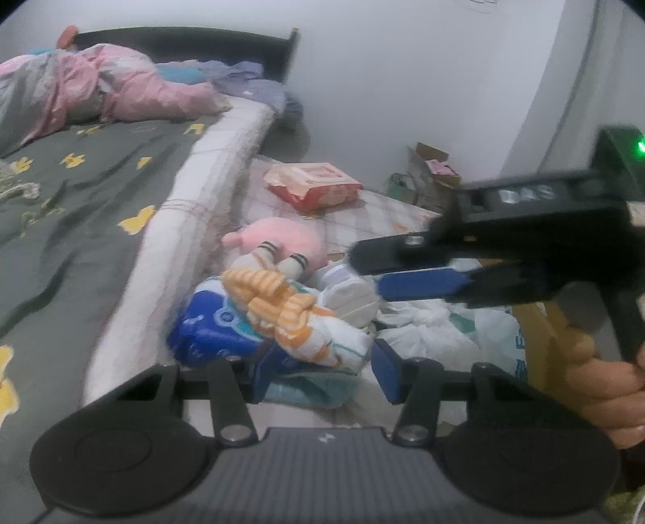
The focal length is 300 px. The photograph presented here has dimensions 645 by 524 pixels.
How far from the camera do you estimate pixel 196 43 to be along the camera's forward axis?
1355 millimetres

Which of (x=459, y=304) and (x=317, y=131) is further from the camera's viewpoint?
(x=317, y=131)

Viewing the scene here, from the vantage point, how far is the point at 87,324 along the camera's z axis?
0.16 m

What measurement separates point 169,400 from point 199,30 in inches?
83.65

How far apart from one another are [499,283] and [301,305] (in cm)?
13.4

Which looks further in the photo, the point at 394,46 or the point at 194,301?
the point at 394,46

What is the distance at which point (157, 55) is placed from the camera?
1340 millimetres

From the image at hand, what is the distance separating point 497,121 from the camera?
1.50 meters

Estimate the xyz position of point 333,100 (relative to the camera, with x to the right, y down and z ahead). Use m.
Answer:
(0.040, -1.115, 1.744)

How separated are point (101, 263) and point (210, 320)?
0.11 m

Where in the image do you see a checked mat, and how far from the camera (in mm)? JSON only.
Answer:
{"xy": [363, 218], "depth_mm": 598}

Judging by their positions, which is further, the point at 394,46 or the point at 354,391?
the point at 394,46

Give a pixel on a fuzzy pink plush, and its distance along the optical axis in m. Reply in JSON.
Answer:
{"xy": [290, 238], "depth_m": 0.324}

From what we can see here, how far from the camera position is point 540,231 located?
9.7 centimetres

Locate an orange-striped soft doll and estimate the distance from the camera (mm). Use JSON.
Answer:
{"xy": [278, 306], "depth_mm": 211}

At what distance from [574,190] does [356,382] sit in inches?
8.71

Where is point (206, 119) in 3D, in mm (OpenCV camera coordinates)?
(-335, -420, 711)

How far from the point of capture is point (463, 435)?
55 mm

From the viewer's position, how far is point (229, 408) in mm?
68

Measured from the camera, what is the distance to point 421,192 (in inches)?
71.83
